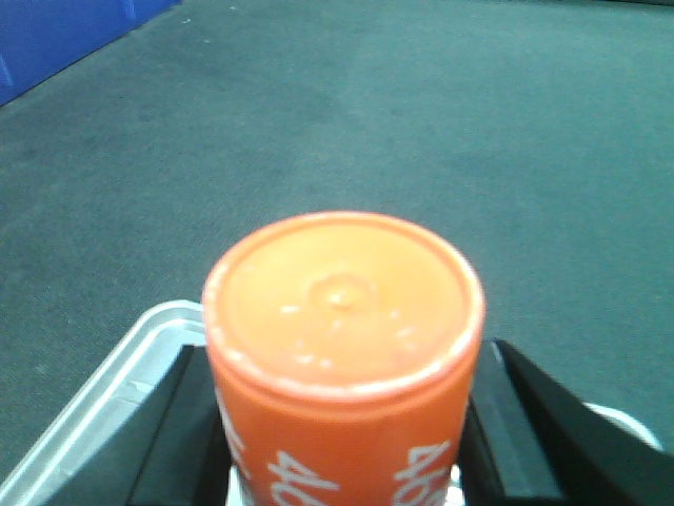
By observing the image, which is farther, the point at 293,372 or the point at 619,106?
the point at 619,106

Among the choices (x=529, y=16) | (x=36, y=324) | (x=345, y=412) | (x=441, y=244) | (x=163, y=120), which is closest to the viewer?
(x=345, y=412)

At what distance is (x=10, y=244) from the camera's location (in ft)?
1.03

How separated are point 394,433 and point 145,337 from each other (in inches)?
8.44

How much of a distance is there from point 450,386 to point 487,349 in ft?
0.10

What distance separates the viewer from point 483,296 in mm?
288

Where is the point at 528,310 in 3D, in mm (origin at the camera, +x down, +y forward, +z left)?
(40, 281, -102)

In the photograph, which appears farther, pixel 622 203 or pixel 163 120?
pixel 163 120

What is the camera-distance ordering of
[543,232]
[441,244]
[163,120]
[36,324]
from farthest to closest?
[163,120], [543,232], [36,324], [441,244]

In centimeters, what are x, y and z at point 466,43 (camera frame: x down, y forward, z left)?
(-21.8, 59.4, -14.5)

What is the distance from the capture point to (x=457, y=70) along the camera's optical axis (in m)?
0.54

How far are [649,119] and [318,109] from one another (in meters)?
0.29

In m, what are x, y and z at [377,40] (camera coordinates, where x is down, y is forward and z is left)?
(-0.223, 0.597, -0.046)

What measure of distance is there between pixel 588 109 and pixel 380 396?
0.48m

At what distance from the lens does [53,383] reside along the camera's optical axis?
0.790ft

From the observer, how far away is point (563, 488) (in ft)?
0.24

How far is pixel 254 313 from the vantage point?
0.08m

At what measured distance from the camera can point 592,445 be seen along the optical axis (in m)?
0.07

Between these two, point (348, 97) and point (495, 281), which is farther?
point (348, 97)

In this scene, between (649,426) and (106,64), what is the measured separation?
0.54 meters

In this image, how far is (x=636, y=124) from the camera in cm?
44.6

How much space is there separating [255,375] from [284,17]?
2.169 feet

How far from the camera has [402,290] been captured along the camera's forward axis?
8.2 centimetres
